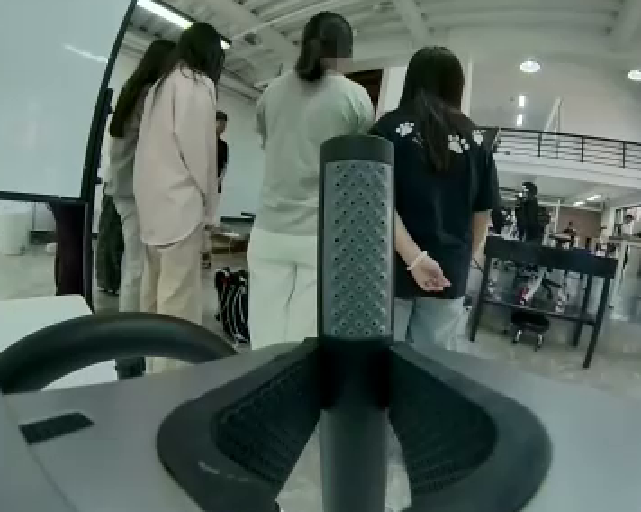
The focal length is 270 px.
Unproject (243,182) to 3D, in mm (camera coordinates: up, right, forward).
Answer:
(1222, -1336, 4514)

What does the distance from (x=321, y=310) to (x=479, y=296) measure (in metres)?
2.27

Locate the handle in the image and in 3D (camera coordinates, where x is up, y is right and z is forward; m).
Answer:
(355, 285), at (-0.011, 0.013, 0.101)

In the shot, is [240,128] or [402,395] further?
[240,128]

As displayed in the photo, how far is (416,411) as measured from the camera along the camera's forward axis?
0.281ft

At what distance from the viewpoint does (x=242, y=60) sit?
3.27 m

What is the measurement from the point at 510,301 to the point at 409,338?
1.58 m

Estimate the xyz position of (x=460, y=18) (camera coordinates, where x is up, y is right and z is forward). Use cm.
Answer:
(219.2, 126.8, 173.3)

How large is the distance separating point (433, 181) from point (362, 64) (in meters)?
2.83

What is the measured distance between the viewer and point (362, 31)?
2309 mm

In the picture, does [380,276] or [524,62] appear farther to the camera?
[524,62]

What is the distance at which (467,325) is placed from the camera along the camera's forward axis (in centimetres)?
209.9

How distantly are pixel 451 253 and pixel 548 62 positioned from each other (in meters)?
2.62

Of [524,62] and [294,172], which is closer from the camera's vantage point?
[294,172]

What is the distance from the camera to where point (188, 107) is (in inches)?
32.36

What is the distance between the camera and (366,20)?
2.11 metres

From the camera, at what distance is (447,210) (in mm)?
708

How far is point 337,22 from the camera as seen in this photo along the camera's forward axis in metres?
0.67
